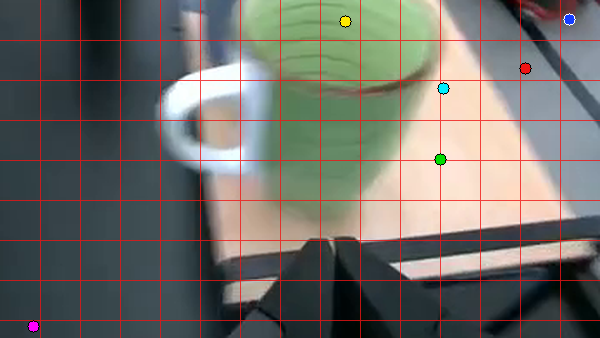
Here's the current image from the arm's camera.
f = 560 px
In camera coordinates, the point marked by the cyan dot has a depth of 36.2cm.
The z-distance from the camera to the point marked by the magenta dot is 38.6cm.
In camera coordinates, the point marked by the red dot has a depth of 195.0cm.
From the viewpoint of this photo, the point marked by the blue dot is 220.1cm away.
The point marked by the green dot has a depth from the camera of 32.4cm.
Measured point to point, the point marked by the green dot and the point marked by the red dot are 180.1cm apart.
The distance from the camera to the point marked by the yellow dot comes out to 25.5cm.
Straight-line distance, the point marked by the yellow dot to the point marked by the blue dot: 226.0cm.
